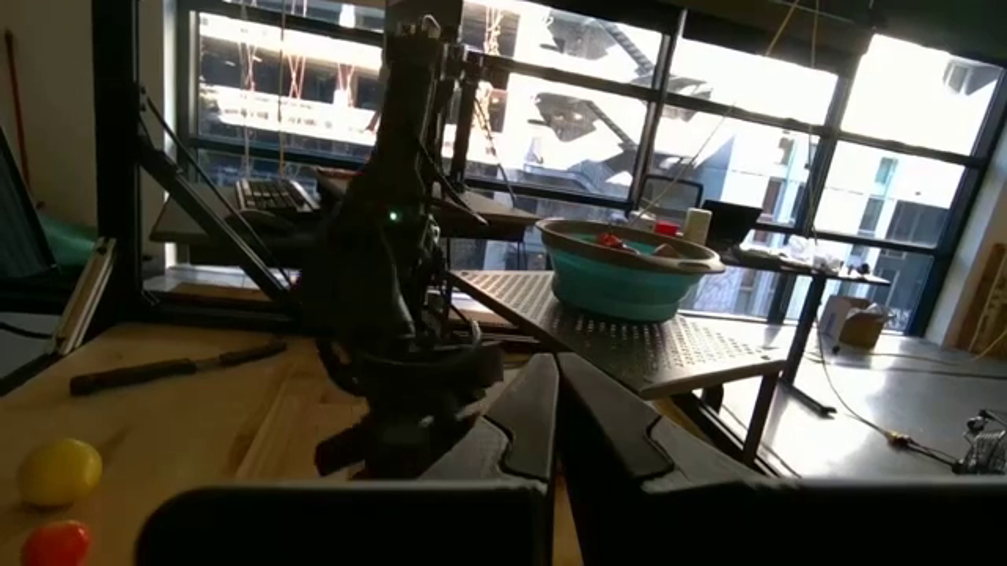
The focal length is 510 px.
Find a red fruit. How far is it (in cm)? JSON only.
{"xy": [57, 543], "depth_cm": 29.9}
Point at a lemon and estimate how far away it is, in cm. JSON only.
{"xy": [60, 466], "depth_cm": 34.6}
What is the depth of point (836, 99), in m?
3.75
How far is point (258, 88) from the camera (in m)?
3.18
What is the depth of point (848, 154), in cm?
391.7
